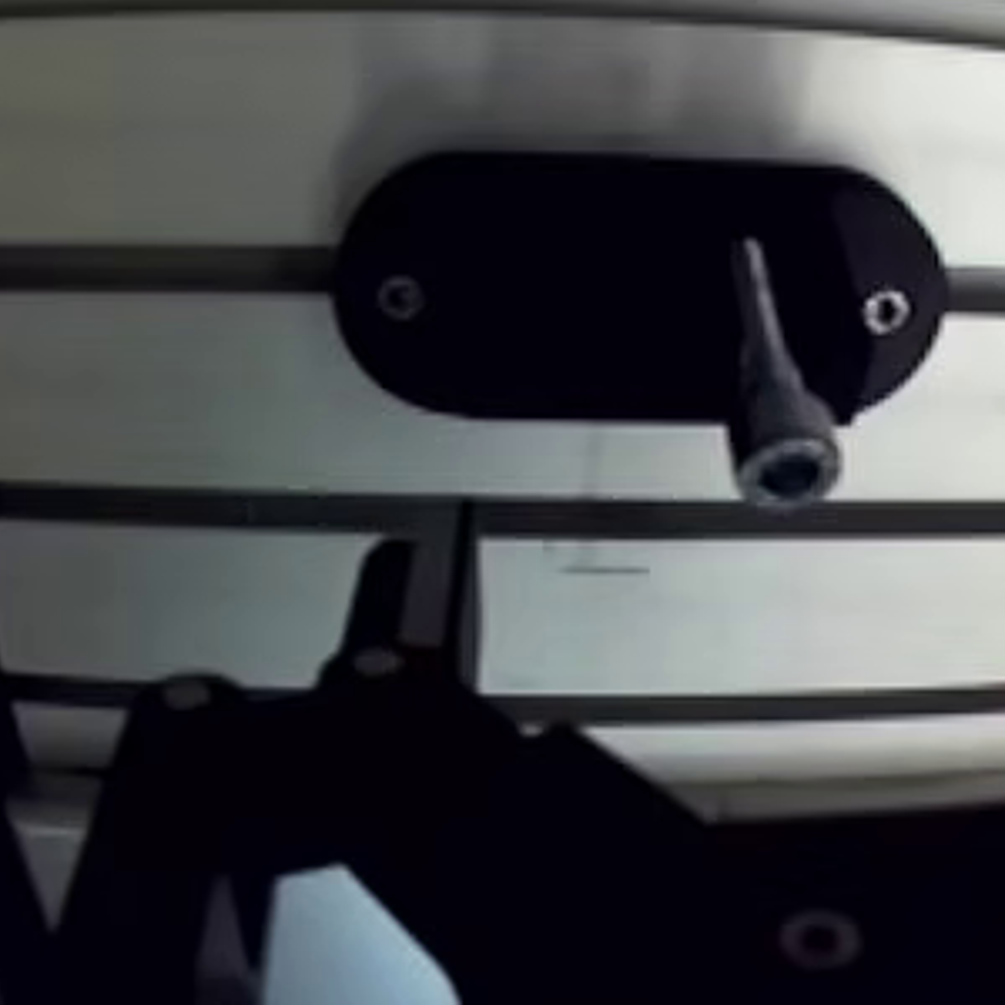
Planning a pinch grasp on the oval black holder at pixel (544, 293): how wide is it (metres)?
0.043 metres

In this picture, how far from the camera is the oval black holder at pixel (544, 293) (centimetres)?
20.5 centimetres

